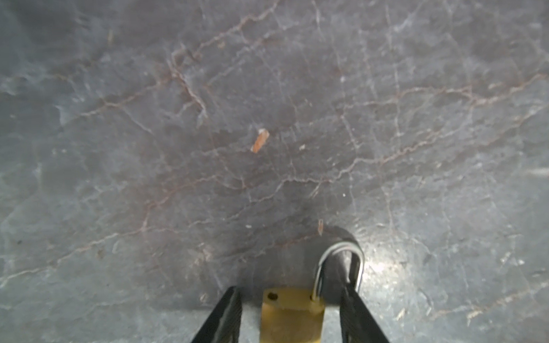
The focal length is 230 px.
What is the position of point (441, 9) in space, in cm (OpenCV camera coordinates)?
(5.6, -5.0, 7.3)

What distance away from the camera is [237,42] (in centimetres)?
7.8

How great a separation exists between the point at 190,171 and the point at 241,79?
0.119ft

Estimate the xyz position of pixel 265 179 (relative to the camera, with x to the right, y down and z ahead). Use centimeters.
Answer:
(-0.3, 0.3, 8.7)

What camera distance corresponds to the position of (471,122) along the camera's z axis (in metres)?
0.080

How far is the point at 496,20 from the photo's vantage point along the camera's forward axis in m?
0.073

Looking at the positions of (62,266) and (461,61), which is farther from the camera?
(62,266)

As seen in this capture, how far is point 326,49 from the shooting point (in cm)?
7.7

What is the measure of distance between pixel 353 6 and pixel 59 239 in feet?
0.442

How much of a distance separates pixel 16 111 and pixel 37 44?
0.023m

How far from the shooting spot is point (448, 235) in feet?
0.295

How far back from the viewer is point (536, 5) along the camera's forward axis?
7.1cm

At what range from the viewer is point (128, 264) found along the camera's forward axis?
0.318 ft

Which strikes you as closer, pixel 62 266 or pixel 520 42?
pixel 520 42

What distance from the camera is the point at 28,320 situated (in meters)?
0.104

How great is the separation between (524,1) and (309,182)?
0.092 m

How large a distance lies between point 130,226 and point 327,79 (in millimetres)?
90

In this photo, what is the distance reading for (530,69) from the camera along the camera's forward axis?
7.6 cm

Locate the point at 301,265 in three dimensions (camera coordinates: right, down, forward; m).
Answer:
(0.011, 0.036, 0.095)

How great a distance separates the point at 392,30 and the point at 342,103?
1.07 inches
